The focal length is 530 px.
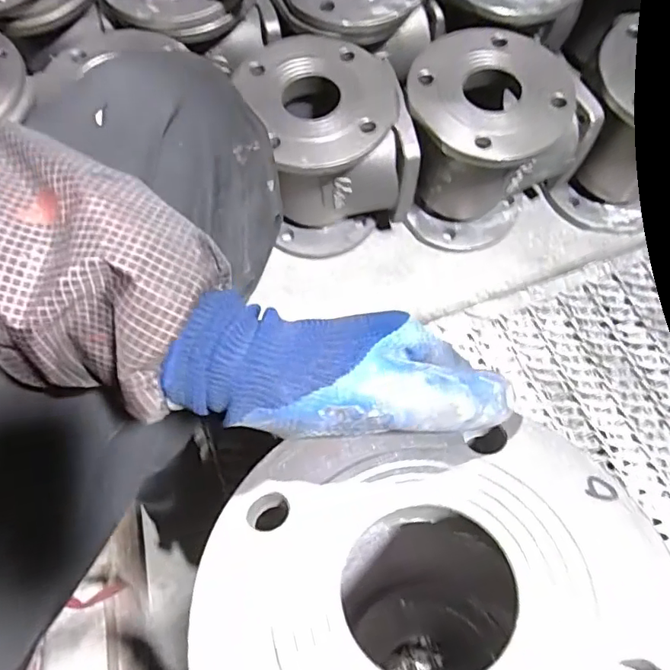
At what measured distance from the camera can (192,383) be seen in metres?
0.221

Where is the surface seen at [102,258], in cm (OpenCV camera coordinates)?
(-8.5, -2.8, 19.3)

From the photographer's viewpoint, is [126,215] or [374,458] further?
[374,458]

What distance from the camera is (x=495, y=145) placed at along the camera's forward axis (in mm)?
547

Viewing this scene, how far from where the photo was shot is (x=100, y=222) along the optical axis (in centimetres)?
20.1

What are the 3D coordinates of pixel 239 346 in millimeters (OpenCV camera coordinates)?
(-39, 5, 218)

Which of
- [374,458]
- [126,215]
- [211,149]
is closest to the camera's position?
[126,215]

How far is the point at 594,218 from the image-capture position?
2.381ft

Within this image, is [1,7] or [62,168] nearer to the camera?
[62,168]

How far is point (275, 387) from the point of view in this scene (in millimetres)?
212

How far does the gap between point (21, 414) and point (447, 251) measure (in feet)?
1.877

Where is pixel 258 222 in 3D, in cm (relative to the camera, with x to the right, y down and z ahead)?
(-4.6, -6.8, 31.9)

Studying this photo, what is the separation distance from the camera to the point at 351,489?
0.231 m

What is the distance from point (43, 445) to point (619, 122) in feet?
2.109

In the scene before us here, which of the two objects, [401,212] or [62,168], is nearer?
[62,168]

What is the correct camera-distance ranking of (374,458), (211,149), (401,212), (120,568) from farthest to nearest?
(401,212) > (120,568) > (211,149) > (374,458)

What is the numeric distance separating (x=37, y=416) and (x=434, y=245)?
55.9 centimetres

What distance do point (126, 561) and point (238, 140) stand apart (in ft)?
1.591

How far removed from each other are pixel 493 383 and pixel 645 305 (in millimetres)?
325

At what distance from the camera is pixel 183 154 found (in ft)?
0.893

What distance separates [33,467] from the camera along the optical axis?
0.275 metres

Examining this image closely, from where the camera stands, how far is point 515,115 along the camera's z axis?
558 mm

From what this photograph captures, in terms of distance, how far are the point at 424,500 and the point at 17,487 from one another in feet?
0.677
